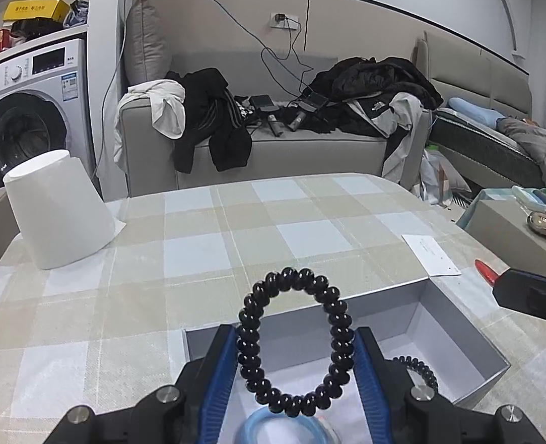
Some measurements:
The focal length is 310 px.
Of the surface at (x=106, y=354) and the surface at (x=344, y=212), the more distant from the viewpoint is the surface at (x=344, y=212).
Of the two, the surface at (x=524, y=296) and the surface at (x=479, y=87), the one nearest the camera is the surface at (x=524, y=296).
In camera coordinates, the surface at (x=134, y=82) has a depth of 116.6 cm.
The direct distance between the surface at (x=266, y=147) and the surface at (x=474, y=78) works out to 207.1 cm.
The surface at (x=266, y=147) lies at roughly 113.0 cm from the camera.
The distance from the surface at (x=524, y=296) to the surface at (x=106, y=354) is 29.0 cm.
